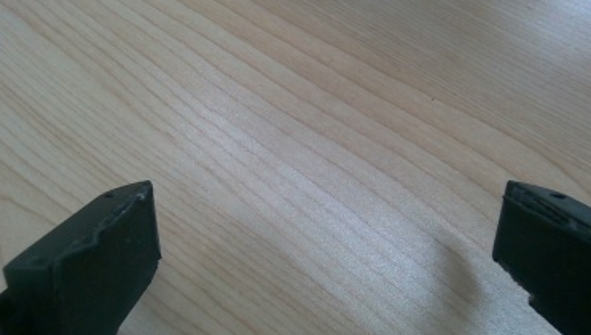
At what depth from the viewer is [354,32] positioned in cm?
15.3

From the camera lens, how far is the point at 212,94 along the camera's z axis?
140 mm

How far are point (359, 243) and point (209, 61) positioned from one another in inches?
3.84

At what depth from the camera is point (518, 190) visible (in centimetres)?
7.8

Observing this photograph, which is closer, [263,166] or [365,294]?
[365,294]

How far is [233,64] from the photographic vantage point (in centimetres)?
14.7

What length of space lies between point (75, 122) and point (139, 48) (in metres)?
0.043

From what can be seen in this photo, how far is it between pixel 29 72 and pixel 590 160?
0.225 meters

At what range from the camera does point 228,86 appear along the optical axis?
0.142 m

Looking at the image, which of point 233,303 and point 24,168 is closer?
point 233,303

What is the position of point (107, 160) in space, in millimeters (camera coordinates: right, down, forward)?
(-70, -3, 128)

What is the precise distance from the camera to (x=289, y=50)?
0.149 meters

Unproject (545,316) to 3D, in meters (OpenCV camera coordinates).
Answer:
(0.052, 0.031, 0.072)

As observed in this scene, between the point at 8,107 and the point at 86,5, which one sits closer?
the point at 8,107

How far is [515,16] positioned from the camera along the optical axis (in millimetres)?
154

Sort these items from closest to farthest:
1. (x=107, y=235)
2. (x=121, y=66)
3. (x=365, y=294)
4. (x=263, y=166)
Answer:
(x=107, y=235) < (x=365, y=294) < (x=263, y=166) < (x=121, y=66)

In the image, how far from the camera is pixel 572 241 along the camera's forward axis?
0.209ft

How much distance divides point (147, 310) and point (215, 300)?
0.021m

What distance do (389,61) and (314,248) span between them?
3.33 inches

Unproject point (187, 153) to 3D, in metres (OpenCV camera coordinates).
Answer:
(-0.040, -0.005, 0.128)

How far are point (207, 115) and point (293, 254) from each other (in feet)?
0.209

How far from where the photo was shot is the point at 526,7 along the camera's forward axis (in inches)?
6.17

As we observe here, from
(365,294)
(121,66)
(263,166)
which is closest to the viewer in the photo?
(365,294)
